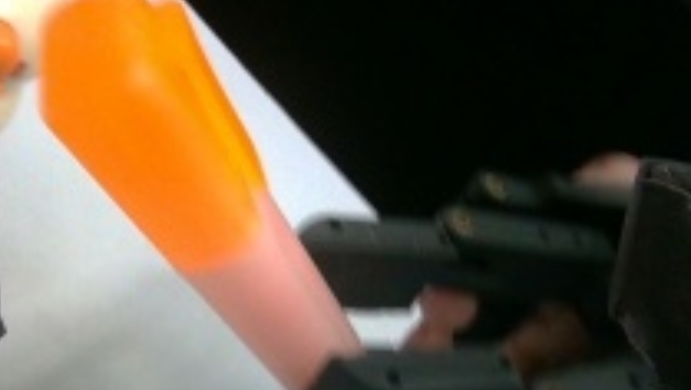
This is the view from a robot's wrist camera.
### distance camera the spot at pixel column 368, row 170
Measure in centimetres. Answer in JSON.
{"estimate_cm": 124.3}

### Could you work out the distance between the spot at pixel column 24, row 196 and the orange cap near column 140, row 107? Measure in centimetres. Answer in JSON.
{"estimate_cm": 22.1}

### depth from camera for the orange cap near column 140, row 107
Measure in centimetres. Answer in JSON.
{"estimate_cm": 8.5}

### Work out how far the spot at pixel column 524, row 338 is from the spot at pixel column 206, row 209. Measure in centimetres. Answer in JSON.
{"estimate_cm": 13.0}

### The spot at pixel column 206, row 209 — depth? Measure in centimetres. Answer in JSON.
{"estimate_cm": 10.0}

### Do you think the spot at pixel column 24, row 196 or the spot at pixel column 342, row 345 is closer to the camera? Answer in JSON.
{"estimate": "spot at pixel column 342, row 345"}

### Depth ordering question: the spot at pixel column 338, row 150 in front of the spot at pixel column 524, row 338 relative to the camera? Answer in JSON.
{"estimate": false}

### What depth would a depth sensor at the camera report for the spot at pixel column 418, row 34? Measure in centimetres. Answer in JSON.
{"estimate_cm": 116.3}

